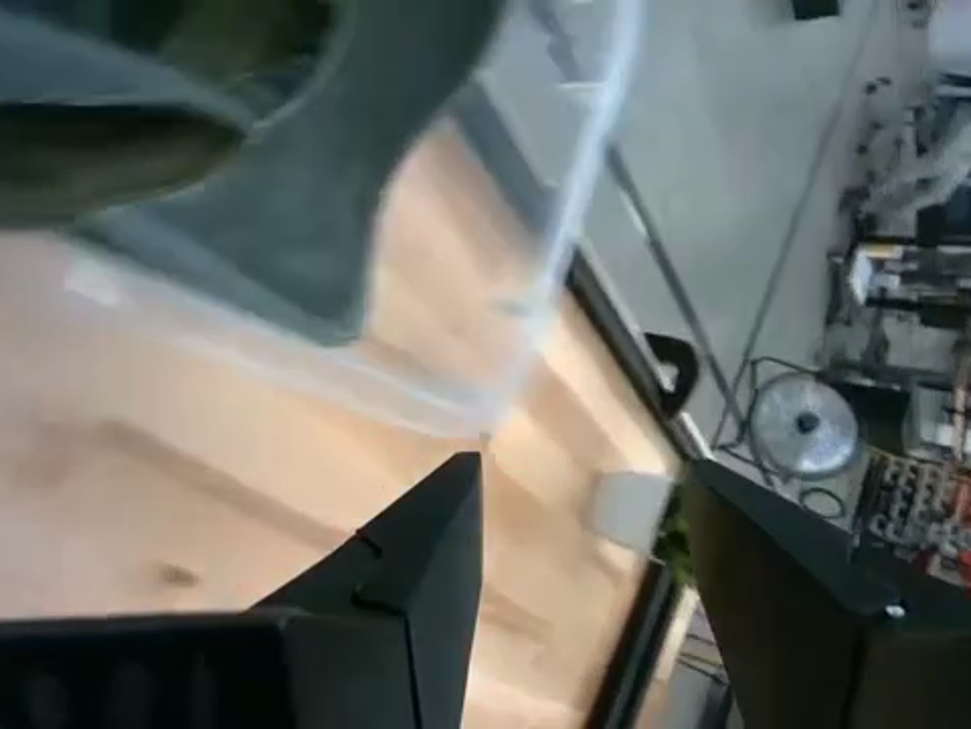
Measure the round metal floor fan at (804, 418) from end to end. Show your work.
Actual size ≈ 50.4 cm
Opposite edges: (804, 373), (804, 478)
Size in pixels = 478 − 373 = 105 px
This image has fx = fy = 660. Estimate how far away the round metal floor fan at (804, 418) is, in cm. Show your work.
Distance from the camera = focal length × actual size / size in pixels = 660 × 50.4 / 105 = 316.8 cm
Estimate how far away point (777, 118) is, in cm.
312.2
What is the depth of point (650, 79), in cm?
216.7
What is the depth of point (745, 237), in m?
3.031
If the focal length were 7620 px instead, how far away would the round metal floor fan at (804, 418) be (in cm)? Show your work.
Distance from the camera = focal length × actual size / size in pixels = 7620 × 50.4 / 105 = 3657.6 cm
